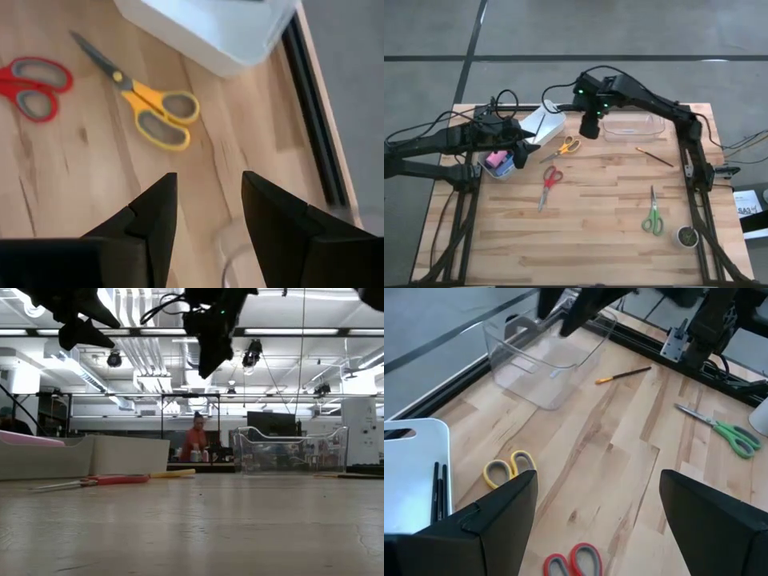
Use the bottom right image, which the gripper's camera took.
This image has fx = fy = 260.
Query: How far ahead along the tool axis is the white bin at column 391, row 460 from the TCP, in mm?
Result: 212
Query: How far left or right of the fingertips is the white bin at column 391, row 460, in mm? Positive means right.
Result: -259
